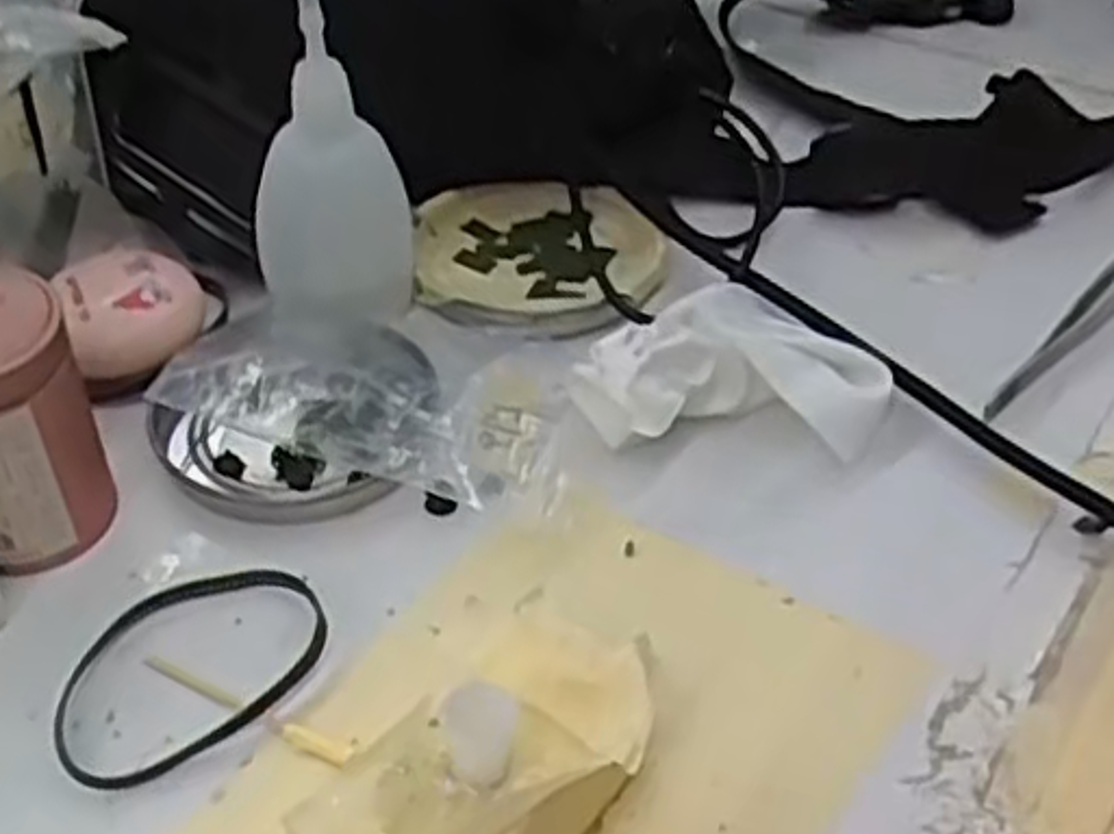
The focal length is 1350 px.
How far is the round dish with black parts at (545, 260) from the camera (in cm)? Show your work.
Endpoints: (415, 258), (667, 258)
Physical span: about 8.0 cm
Span in the image = 667 - 415 = 252 px
Distance = focal length * physical span / span in the image = 1350 * 8.0 / 252 = 42.9 cm
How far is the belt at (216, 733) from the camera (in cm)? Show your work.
Endpoints: (53, 749), (315, 593)
Physical span: about 7.2 cm
Span in the image = sqrt((315 - 53)^2 + (749 - 593)^2) = 305 px
Distance = focal length * physical span / span in the image = 1350 * 7.2 / 305 = 31.9 cm
